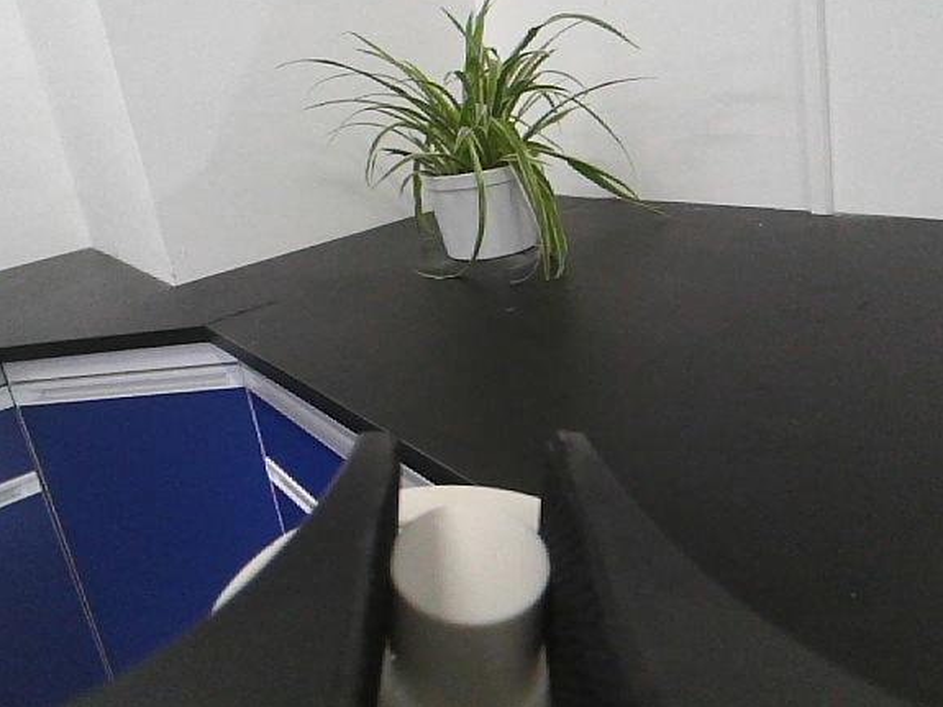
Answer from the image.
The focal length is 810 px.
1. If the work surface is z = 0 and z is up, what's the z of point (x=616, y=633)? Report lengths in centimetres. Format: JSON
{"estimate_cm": 24.5}
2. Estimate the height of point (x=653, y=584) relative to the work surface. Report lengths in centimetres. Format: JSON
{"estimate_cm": 24.3}
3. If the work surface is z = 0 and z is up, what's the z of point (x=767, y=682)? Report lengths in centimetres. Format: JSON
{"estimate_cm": 24.2}
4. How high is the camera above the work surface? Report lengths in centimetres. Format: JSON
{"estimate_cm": 29.6}
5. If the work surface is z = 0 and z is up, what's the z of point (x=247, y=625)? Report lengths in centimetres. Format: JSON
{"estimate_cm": 24.9}
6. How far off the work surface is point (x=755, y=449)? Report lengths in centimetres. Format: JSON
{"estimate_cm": 0.0}
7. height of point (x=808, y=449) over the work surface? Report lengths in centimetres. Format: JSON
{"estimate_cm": 0.0}
